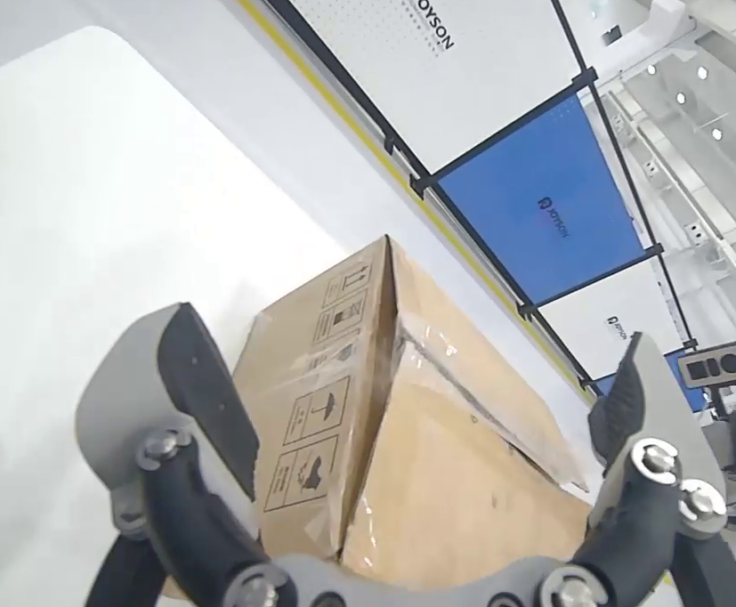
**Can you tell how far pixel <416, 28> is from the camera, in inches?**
Approx. 82.0 in

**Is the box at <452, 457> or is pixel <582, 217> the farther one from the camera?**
Pixel <582, 217>

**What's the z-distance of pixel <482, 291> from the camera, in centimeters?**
Approx. 290.4 cm

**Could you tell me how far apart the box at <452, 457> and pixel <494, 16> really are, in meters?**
Approx. 2.365 m

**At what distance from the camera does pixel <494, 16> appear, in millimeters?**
Approx. 2009 mm

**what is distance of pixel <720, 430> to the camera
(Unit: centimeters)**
Approx. 29.4 cm

